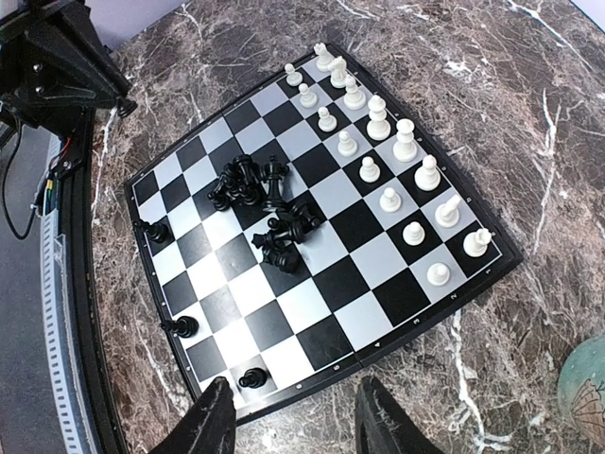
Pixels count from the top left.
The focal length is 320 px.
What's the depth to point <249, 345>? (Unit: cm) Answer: Approximately 24.0 cm.
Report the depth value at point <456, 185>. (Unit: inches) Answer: It's 8.9 in away.
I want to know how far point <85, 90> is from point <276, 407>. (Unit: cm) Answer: I'd say 26.8 cm.
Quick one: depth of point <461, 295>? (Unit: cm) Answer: Estimated at 20.3 cm.
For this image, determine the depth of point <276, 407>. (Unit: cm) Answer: 21.9 cm, roughly.
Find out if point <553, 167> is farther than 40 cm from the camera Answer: nope
